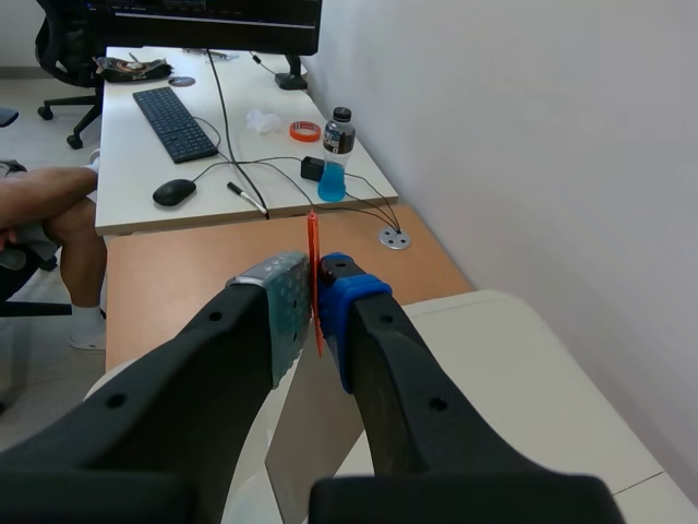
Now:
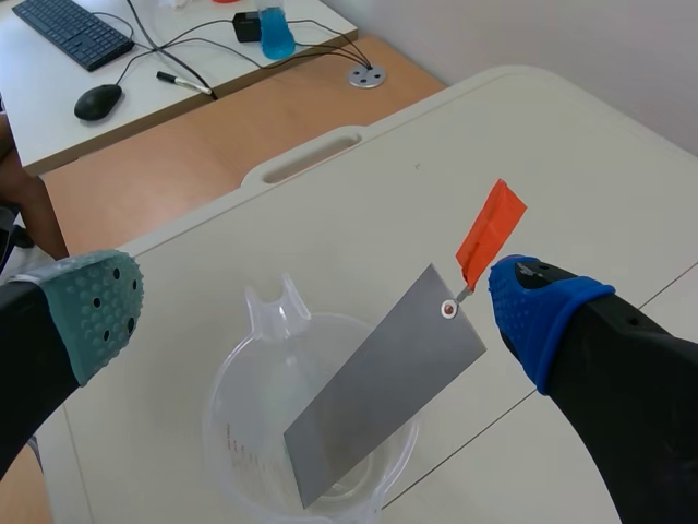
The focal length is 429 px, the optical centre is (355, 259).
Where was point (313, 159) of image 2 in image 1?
hidden
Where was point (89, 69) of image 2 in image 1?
[176, 161]
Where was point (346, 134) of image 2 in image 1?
hidden
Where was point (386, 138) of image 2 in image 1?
hidden
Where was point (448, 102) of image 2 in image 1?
[449, 308]
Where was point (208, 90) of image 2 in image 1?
[264, 209]
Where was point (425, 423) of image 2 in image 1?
out of view
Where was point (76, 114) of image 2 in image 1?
[154, 196]
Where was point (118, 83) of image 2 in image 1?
[194, 181]
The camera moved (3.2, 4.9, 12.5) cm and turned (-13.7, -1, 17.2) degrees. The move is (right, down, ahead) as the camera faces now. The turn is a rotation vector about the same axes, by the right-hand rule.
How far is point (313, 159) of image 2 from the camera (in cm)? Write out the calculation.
Same point in image 1: hidden, so can't triangulate
Depth ≈ 40.5 cm
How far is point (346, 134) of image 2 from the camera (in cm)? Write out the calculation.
Same point in image 1: hidden, so can't triangulate
Depth ≈ 42.1 cm
